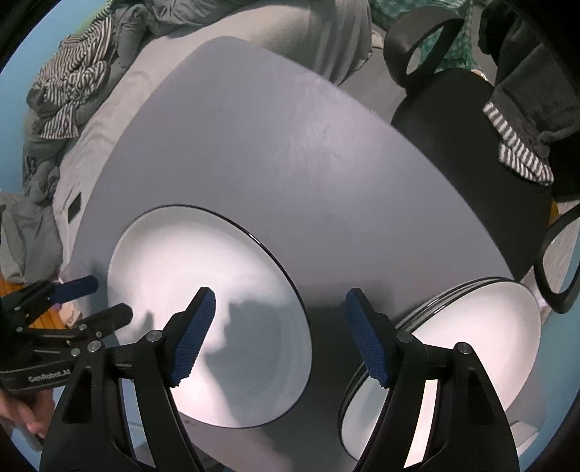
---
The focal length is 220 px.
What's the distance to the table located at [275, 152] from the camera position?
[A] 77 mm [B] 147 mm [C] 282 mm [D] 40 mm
[B]

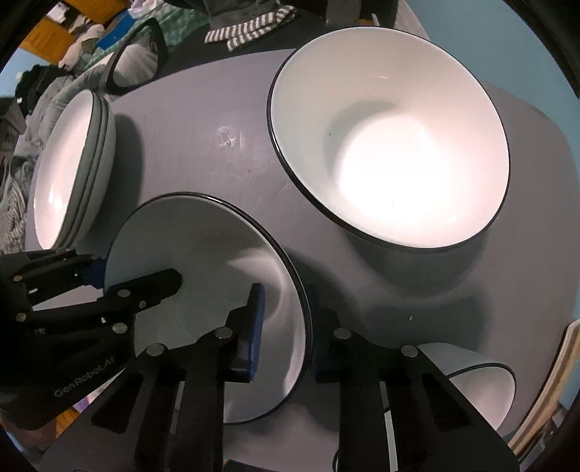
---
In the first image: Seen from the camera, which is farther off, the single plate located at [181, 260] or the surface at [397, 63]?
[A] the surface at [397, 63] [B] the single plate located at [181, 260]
[A]

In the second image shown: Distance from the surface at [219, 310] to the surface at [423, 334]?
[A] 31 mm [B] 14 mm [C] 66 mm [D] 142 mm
[D]

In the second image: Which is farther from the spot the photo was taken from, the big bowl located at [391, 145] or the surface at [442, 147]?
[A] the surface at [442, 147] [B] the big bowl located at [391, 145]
[B]

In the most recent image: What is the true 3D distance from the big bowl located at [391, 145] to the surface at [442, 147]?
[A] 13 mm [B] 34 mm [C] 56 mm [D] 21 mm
[B]

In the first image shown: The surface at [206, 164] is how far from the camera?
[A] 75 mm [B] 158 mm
[B]

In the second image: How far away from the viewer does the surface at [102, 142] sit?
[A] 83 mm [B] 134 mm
[B]

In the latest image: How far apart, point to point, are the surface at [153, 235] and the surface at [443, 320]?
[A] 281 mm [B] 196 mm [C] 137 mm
[B]

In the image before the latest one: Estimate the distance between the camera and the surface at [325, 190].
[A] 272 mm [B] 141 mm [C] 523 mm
[B]

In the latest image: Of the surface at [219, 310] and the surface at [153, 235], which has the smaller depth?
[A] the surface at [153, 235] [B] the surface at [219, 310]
[A]

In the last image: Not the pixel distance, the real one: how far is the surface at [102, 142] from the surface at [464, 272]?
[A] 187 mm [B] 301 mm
[B]

